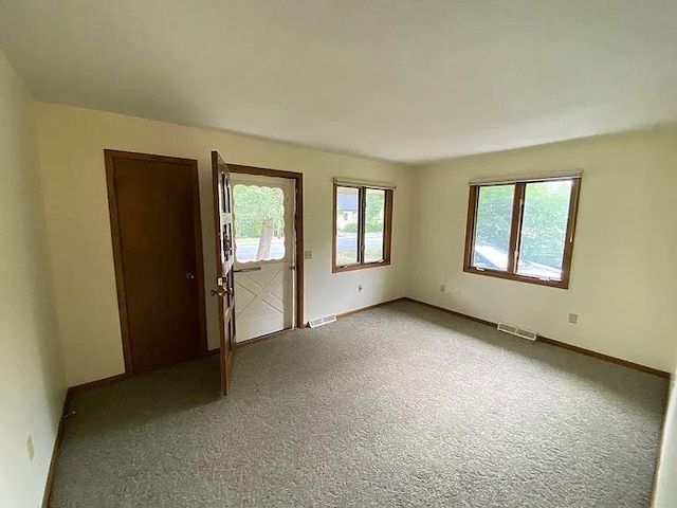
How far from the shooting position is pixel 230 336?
111 inches

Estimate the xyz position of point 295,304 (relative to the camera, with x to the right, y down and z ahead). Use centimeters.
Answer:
(-55, 65, 383)

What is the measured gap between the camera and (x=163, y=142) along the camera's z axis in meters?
2.65

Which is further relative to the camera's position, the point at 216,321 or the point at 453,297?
the point at 453,297

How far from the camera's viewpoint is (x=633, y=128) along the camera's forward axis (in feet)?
8.57

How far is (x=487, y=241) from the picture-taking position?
4.10 meters

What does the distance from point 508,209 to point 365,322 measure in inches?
94.2

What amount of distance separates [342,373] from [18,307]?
7.54 feet

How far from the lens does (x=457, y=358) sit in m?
3.14

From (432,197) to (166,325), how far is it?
12.9 feet

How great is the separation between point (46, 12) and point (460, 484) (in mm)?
2966

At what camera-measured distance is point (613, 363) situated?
3.08 meters

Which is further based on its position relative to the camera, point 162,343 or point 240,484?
point 162,343

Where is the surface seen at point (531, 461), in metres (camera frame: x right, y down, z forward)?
(1.20, 1.29, 1.83)

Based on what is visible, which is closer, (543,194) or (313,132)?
(313,132)

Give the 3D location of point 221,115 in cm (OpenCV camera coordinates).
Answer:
(-96, -114, 244)

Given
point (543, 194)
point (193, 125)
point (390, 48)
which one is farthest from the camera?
point (543, 194)

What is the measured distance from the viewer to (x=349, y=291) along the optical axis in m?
4.36

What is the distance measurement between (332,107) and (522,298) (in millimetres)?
3267

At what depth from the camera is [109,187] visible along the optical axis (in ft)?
7.99

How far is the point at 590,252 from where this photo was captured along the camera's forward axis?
317 centimetres

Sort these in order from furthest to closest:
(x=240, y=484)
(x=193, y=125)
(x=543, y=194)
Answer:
(x=543, y=194), (x=193, y=125), (x=240, y=484)

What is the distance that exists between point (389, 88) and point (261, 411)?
8.04 ft
